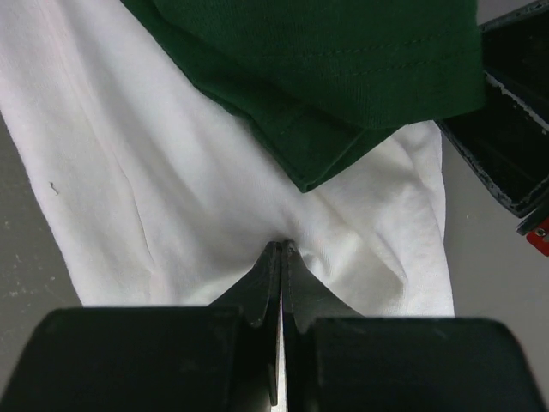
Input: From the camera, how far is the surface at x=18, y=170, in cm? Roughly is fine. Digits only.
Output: 11
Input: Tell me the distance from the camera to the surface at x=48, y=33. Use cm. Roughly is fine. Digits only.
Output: 11
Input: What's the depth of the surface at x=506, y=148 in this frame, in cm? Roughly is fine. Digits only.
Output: 11
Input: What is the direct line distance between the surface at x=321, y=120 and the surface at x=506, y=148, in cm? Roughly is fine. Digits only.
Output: 6
